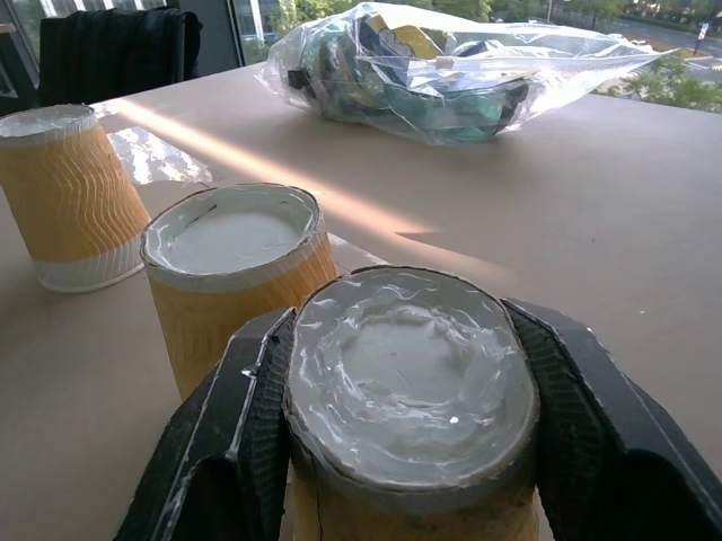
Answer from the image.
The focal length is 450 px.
The spot at column 363, row 448 is at a depth of 0.07 metres.
The actual distance between the spot at column 415, row 319 and the spot at column 363, row 448 is close to 0.03 metres.
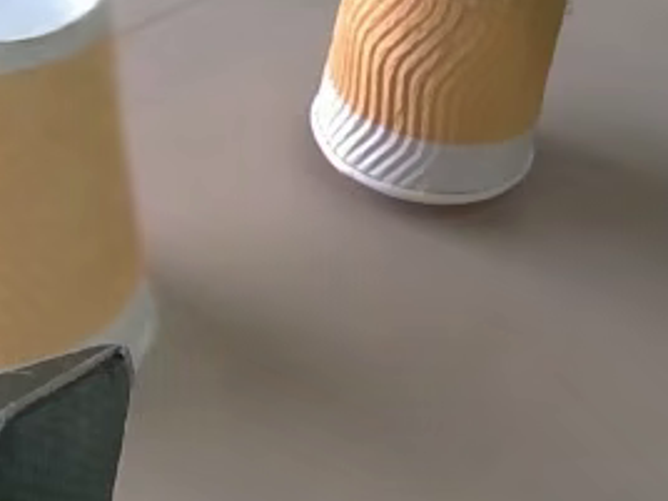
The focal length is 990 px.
The spot at column 462, row 342 is at a depth of 0.25 metres.
The actual distance between the spot at column 265, row 367 and the spot at column 405, row 277 is close to 0.05 metres.
